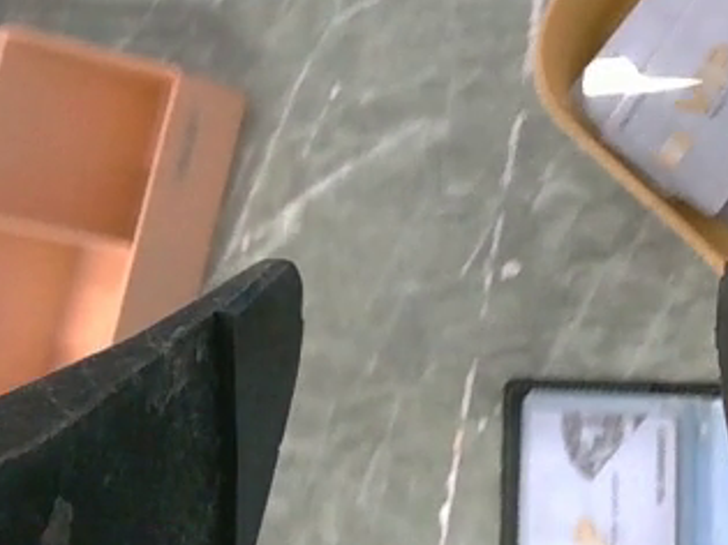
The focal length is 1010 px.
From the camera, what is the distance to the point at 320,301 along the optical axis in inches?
17.81

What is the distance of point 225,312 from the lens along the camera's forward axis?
0.432ft

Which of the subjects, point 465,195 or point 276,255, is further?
point 276,255

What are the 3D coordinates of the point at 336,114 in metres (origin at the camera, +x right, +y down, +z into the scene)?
(-0.011, -0.072, 0.461)

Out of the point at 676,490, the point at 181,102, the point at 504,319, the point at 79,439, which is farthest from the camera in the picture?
the point at 181,102

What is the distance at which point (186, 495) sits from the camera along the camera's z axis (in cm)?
11.4

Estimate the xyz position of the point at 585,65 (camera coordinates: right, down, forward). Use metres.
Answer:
(0.081, -0.075, 0.355)

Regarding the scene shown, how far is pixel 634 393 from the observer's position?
1.132 feet

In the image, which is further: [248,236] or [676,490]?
[248,236]

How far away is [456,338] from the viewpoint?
405 millimetres

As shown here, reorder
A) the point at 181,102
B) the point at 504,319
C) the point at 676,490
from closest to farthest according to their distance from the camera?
the point at 676,490, the point at 504,319, the point at 181,102

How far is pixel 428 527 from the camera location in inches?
15.84

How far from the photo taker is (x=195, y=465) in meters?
0.117

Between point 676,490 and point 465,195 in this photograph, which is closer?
point 676,490

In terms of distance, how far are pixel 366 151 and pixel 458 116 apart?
49 millimetres

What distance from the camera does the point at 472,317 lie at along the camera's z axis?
402 mm

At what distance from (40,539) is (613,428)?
0.286m

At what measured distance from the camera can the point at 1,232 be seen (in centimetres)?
48.0

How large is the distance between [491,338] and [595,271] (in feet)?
0.166

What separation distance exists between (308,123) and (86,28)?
186mm

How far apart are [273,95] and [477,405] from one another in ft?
0.610

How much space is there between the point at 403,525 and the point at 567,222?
0.136m

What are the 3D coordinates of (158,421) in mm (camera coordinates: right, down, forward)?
(-20, 14, 107)
